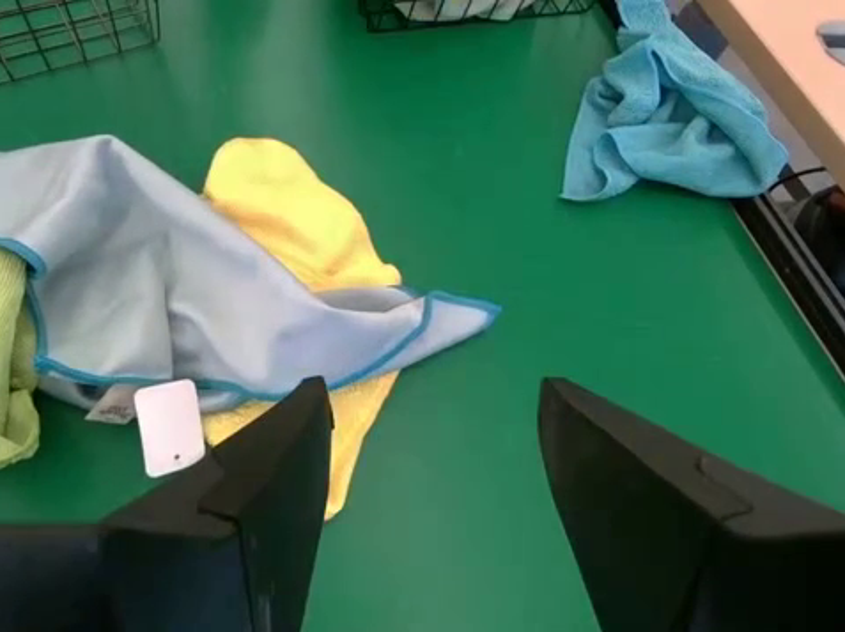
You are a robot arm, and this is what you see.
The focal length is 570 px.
The horizontal offset in the image from the tool tip to the white tag @ (165, 400) is 13.1 cm left.
The yellow cloth @ (264, 188) lies to the gripper's left.
Along the gripper's pointing direction, the white tag @ (165, 400) lies ahead of the fingertips by 19.1 cm.
